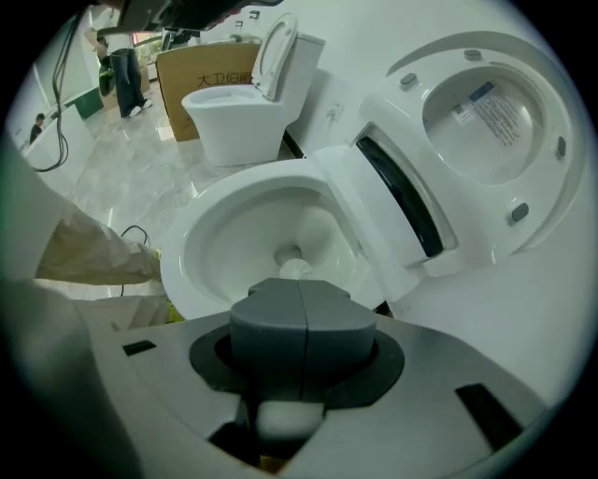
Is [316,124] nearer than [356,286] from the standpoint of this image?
No

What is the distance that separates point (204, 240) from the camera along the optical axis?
0.26 m

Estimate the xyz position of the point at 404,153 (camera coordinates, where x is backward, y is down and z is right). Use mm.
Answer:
(-208, -151, 198)

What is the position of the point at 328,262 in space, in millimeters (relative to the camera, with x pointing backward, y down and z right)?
(-411, 82, 89)

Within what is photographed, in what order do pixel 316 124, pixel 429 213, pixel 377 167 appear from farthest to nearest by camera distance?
pixel 316 124 → pixel 377 167 → pixel 429 213

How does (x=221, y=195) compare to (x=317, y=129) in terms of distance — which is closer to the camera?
(x=221, y=195)

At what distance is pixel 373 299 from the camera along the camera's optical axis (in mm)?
253

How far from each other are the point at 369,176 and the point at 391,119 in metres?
0.12

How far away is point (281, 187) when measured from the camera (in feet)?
1.14

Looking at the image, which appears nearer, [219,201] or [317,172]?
[219,201]

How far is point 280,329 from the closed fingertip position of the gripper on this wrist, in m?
0.06

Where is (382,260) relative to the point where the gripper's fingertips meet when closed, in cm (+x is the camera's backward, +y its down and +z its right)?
(-15.3, -0.1, 17.7)

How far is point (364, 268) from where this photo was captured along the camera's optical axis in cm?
28.7

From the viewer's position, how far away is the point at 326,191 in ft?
1.19

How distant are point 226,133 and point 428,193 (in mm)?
821

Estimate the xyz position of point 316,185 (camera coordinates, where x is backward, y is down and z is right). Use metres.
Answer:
(-0.359, -0.128, 0.047)

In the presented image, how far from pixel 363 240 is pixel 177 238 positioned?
0.35m

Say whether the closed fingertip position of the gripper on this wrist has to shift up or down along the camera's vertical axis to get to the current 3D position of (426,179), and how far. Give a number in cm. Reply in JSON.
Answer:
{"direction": "up", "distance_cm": 14.9}

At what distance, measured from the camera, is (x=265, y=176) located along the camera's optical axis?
0.31 meters

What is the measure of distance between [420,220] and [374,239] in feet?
0.32

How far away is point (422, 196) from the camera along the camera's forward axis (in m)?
0.21

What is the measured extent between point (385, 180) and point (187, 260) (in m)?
0.40

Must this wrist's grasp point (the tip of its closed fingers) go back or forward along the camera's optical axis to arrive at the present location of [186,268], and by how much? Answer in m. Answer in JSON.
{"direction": "forward", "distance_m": 0.094}

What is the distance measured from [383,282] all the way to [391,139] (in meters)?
0.28

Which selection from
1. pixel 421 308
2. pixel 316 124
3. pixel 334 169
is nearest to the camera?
pixel 334 169

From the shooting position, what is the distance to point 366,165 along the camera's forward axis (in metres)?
0.27

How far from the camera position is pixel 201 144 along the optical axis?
819 mm
